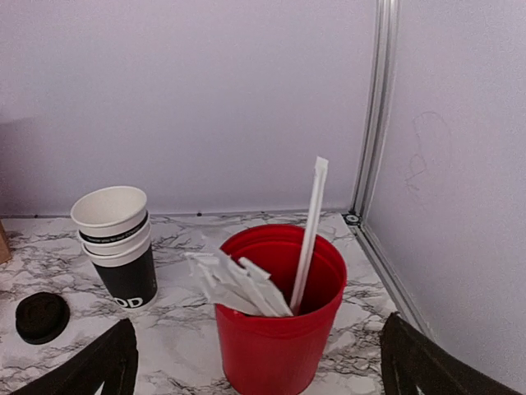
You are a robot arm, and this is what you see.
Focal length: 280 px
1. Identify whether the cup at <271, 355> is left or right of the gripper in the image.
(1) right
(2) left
(1)
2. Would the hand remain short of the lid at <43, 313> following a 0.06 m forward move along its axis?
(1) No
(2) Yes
(2)
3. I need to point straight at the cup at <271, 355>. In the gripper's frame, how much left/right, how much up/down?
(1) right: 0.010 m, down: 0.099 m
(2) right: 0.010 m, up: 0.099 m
(1)
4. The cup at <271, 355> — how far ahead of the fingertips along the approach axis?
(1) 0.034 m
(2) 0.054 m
(2)
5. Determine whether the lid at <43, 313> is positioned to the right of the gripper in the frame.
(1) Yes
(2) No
(2)
